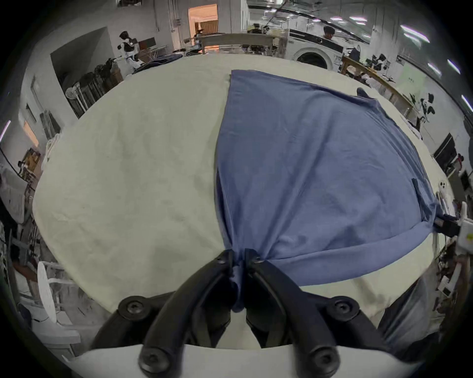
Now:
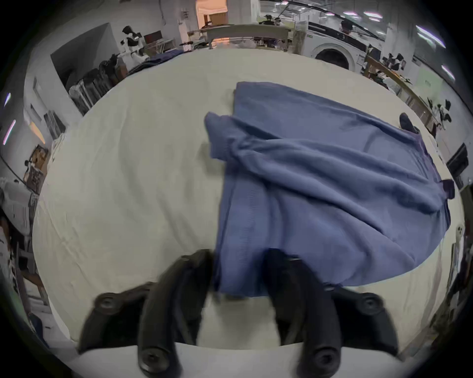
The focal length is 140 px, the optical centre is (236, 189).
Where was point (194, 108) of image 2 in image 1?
[209, 80]
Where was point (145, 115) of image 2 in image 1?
[170, 84]
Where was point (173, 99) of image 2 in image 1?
[191, 77]
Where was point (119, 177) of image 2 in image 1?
[156, 109]
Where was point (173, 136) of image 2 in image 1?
[198, 90]
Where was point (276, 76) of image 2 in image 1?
[263, 68]
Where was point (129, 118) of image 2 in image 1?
[155, 87]
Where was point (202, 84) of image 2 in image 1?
[211, 71]
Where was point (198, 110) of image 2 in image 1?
[212, 81]
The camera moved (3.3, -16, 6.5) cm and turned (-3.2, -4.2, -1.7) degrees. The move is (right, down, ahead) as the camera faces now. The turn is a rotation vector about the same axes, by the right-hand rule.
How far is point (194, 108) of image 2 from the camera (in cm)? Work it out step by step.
Same point in image 1: (209, 80)
Lens distortion: too large to triangulate
Depth ≈ 21.2 cm
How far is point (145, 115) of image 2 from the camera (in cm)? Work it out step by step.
Same point in image 1: (170, 84)
Lens distortion: too large to triangulate
Depth ≈ 22.0 cm
